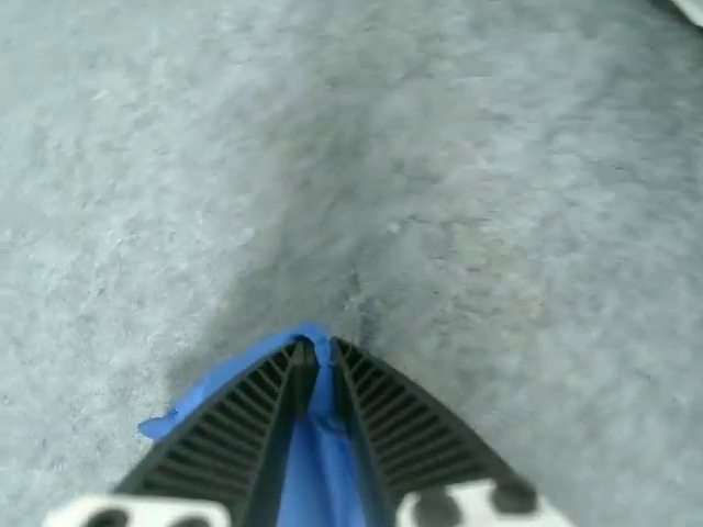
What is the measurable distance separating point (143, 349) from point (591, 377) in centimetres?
22.4

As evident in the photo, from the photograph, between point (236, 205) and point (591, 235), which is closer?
point (591, 235)

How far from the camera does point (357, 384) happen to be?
11.1 cm

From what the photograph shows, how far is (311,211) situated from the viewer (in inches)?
10.01

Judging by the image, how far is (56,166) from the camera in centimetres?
28.4

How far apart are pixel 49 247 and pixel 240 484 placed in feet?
0.834

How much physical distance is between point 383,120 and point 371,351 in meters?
0.116

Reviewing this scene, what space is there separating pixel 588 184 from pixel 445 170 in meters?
0.065

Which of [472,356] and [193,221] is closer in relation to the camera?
[472,356]

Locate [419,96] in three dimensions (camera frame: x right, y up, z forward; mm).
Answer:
(35, 84, 248)

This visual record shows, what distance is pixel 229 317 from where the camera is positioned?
25.9cm

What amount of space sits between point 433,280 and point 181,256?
0.134 meters

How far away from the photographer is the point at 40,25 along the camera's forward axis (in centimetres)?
29.4

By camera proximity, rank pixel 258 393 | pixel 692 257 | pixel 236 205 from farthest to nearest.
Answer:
pixel 236 205, pixel 692 257, pixel 258 393

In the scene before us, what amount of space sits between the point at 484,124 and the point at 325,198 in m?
0.086

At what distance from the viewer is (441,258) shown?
24.0cm

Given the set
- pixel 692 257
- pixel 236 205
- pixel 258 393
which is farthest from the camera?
pixel 236 205

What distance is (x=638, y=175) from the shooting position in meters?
0.226

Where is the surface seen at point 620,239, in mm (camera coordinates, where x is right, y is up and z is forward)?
(123, 11, 226)

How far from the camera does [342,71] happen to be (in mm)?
256

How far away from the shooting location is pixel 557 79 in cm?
23.6

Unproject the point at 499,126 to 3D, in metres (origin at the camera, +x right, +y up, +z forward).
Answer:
(0.072, 0.066, 0.239)
